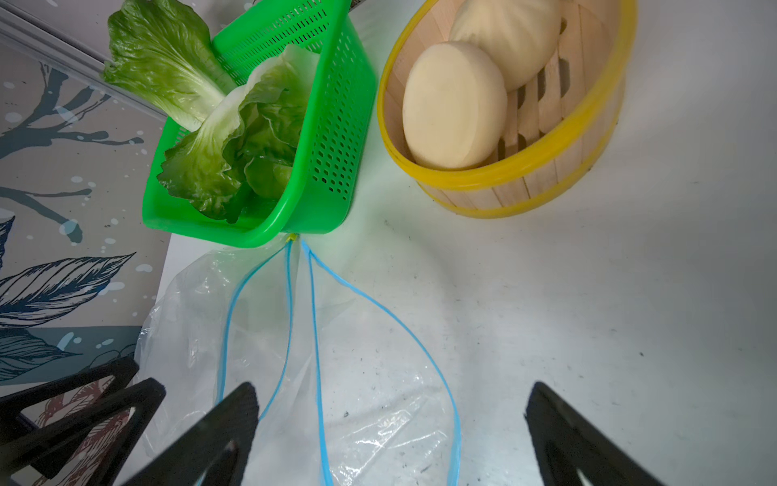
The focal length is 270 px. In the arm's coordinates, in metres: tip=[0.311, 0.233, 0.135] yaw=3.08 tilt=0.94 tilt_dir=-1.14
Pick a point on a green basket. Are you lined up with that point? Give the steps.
Green basket: pixel (314, 24)
Going straight down, the gripper lands at: (486, 368)
Error right in the image ≈ -0.144 m
Error up in the image ≈ 0.345 m
Image right, in the arm's axes = (cos(yaw), sin(yaw)) = (cos(3.08), sin(3.08)) = (-0.998, 0.062)
Image up, in the arm's axes = (-sin(yaw), cos(yaw)) = (-0.062, -0.998)
Move = error right * image right + error up * image up = -0.144 * (-0.998, 0.062) + 0.345 * (-0.062, -0.998) = (0.122, -0.353) m
Goal = tip + move = (0.311, 0.233) + (0.122, -0.353) = (0.433, -0.120) m
Length of the move = sqrt(0.122^2 + (-0.353)^2) = 0.373 m
Lined up (within 0.02 m)? 0.373 >= 0.02, so no
